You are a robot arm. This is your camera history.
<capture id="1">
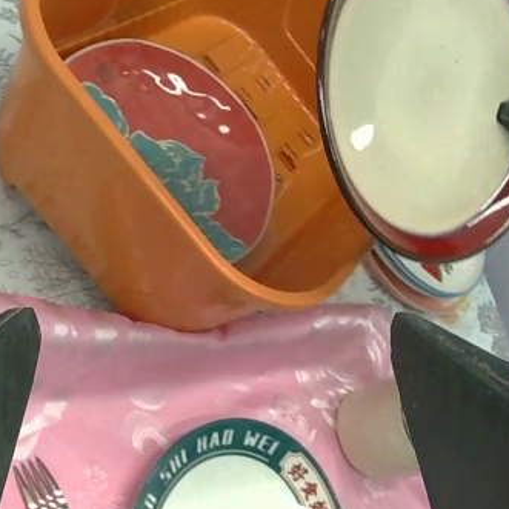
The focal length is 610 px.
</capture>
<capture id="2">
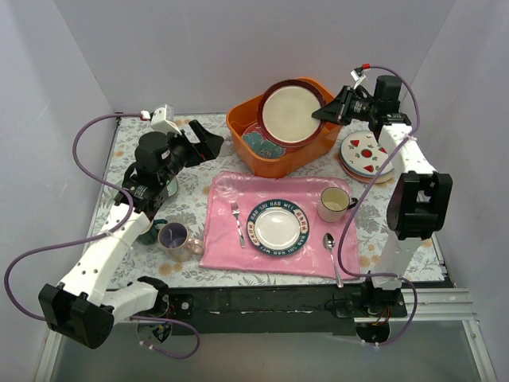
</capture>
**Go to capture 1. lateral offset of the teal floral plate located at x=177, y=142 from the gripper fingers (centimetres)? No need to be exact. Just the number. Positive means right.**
-4

